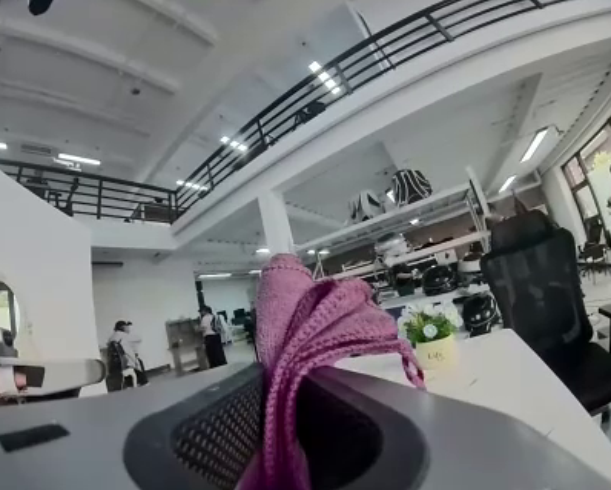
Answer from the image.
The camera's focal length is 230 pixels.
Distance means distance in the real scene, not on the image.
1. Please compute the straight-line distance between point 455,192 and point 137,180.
Approximately 7.37 m
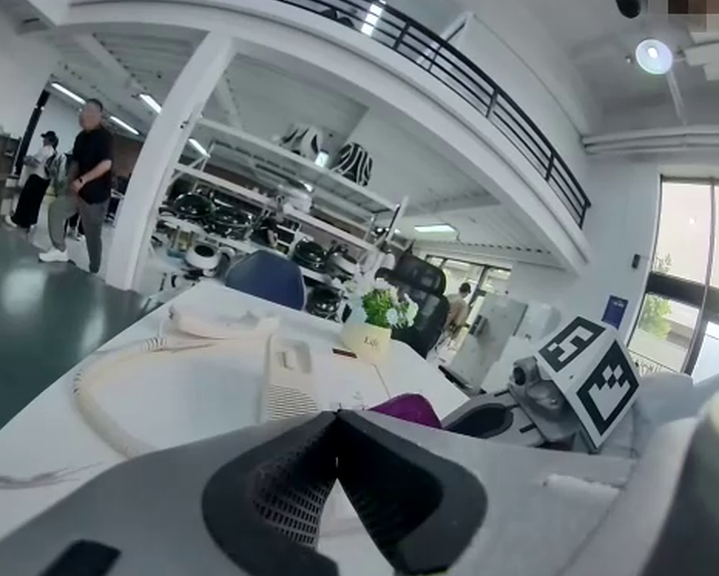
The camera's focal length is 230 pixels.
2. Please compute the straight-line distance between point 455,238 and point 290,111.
Approximately 3.61 m
